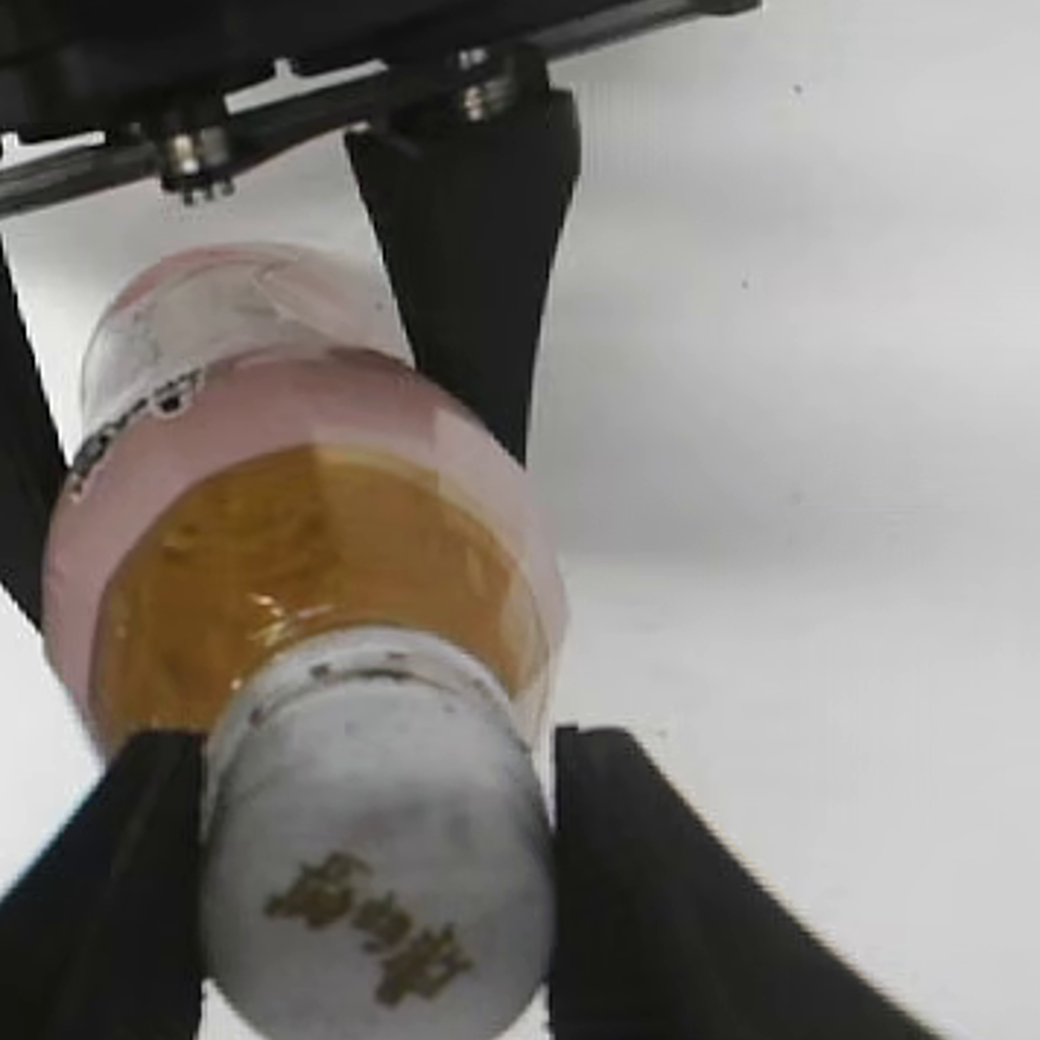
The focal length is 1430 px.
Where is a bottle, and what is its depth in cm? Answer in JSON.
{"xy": [305, 574], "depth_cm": 13.9}
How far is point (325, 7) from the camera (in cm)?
16.1
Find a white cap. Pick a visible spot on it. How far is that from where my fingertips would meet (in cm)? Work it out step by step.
Where the fingertips would meet: pixel (384, 841), depth ≈ 12.1 cm
White cap: pixel (381, 845), depth ≈ 10.7 cm
Ahead = object depth - fingertip depth = 10.7 - 12.1 = -1.4 cm
Right of the fingertips ≈ 0.0 cm
Down from the fingertips ≈ -0.3 cm
Total distance = sqrt(ahead^2 + right^2 + down^2) = sqrt((-1.4)^2 + 0.0^2 + (-0.3)^2) = 1.4 cm
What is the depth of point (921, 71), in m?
0.33
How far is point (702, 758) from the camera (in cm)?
36.0
